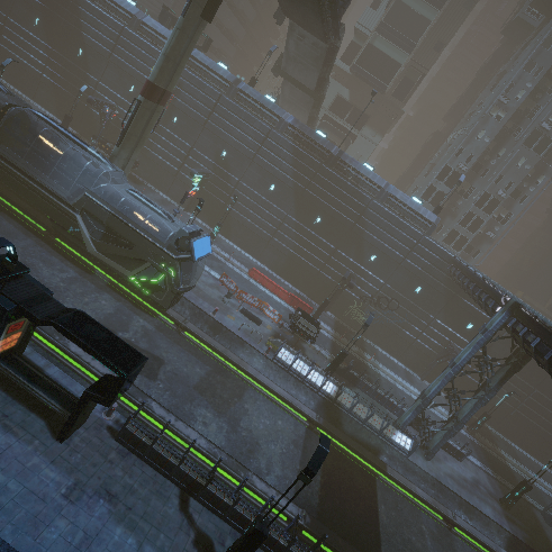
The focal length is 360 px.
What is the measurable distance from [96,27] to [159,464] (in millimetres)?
40820

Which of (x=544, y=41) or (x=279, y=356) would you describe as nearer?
(x=279, y=356)

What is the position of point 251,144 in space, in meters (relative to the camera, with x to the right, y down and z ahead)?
(-2.41, -13.17, 34.97)

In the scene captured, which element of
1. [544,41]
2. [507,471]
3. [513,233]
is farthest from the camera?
[513,233]

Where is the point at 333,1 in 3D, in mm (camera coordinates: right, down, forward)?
(3790, -18116, 22255)

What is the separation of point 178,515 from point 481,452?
28.4m

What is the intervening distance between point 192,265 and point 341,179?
19.4m

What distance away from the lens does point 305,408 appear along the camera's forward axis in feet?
74.0

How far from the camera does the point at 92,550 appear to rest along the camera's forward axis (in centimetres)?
1094

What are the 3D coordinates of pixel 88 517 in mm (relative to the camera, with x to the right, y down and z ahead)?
(-5535, 7100, 11487)

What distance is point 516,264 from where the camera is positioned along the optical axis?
6068 cm

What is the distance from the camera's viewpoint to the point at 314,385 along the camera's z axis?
2425cm

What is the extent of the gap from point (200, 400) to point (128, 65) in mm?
33914

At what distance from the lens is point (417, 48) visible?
151ft

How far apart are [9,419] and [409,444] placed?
22089mm

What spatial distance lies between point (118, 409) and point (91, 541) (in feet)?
18.1

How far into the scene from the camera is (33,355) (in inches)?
577

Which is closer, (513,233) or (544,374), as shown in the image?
(544,374)

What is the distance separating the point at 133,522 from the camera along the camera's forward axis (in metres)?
12.1

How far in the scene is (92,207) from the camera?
68.0 feet

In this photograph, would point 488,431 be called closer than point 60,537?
No

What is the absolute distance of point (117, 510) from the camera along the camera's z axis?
39.6 ft

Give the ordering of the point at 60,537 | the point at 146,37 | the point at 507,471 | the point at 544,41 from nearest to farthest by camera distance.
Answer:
the point at 60,537
the point at 507,471
the point at 146,37
the point at 544,41
